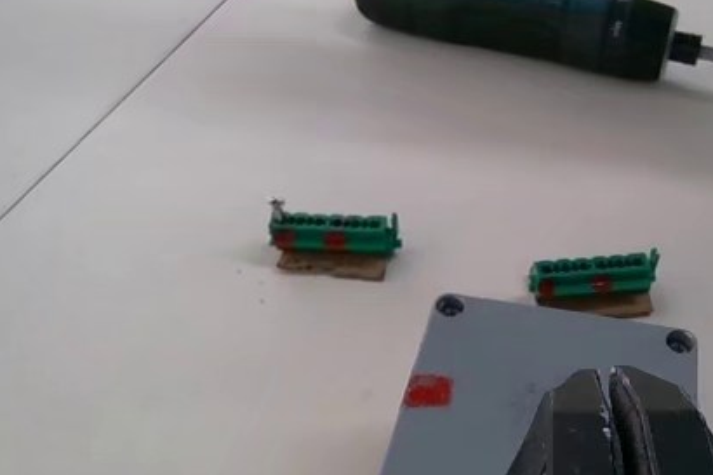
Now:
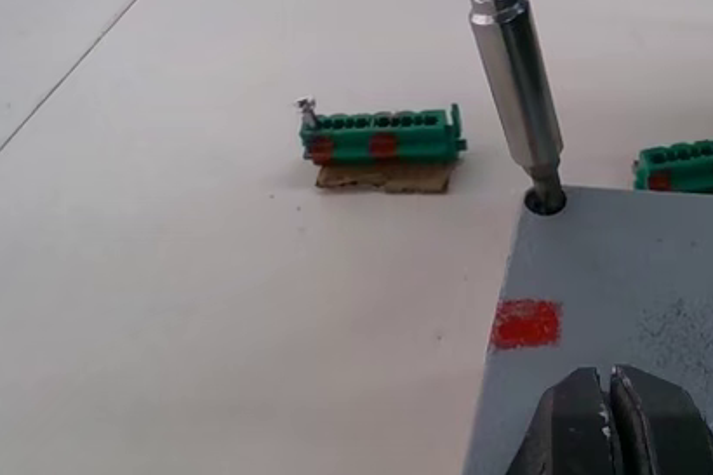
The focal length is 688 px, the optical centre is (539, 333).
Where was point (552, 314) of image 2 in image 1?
[447, 385]
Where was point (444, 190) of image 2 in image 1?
[380, 278]
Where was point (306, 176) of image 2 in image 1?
[270, 258]
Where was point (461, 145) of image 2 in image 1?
[397, 243]
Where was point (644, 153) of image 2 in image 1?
[536, 264]
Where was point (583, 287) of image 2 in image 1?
[469, 366]
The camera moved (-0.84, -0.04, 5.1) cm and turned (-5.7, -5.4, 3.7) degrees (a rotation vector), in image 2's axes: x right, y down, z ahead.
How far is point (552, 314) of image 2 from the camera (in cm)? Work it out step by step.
Same point in image 1: (447, 385)
Lens distortion: small
Corrected for the turn = (447, 385) rotated by (5.7, 5.4, -3.7) degrees = (514, 320)
Disparity in x = 514 - 552 = -38 px
Pixels from centre = 514 - 539 = -25 px
Depth = (focal length * move right - pixels from centre * move ahead) / disparity = (688 * (-0.84) - (-25) * 5.1) / (-38) = (-577.92 - (-127.5)) / (-38) = -450.42 / (-38) = 11.9 cm
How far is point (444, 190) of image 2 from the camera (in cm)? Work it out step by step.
Same point in image 1: (380, 278)
Lens distortion: small
Corrected for the turn = (380, 278) rotated by (5.7, 5.4, -3.7) degrees = (440, 218)
Disparity in y = 218 - 190 = 28 px
Pixels from centre = 218 - 333 = -115 px
Depth = (focal length * move down - pixels from centre * move ahead) / disparity = (688 * (-0.04) - (-115) * 5.1) / 28 = (-27.52 - (-586.5)) / 28 = 558.98 / 28 = 20.0 cm
